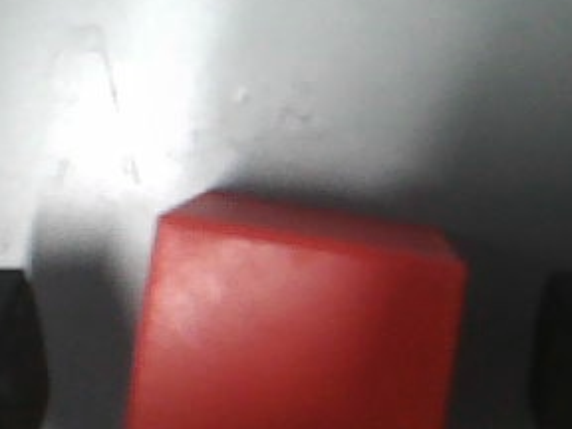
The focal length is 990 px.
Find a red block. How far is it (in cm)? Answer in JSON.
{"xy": [298, 330], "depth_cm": 11.5}
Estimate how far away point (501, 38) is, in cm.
15.5
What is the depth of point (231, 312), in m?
0.116
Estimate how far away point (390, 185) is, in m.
0.155
